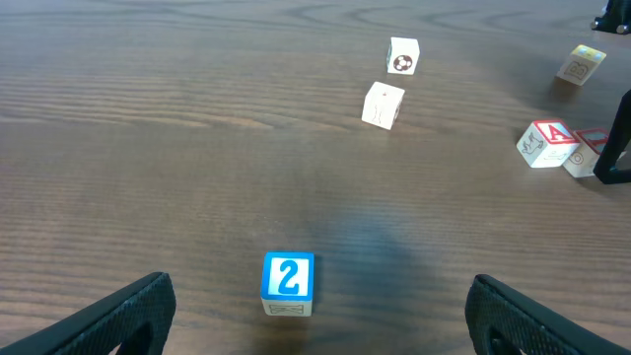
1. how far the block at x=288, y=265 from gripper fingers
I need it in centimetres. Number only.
9.8
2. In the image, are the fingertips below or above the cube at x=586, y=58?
below
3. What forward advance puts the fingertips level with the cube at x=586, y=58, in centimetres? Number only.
30.8
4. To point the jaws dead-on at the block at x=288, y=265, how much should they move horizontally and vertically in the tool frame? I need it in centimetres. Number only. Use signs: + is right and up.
[-1.7, -5.8]
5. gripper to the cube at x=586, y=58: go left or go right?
right
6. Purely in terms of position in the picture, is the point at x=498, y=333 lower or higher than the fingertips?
lower
